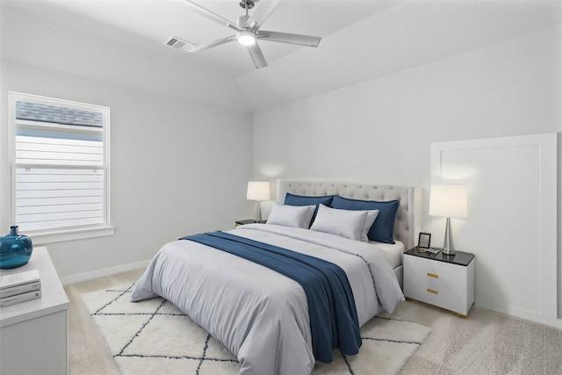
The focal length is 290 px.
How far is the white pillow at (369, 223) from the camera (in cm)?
304.9
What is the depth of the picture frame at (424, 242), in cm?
302.1
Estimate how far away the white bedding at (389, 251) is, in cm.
293.0
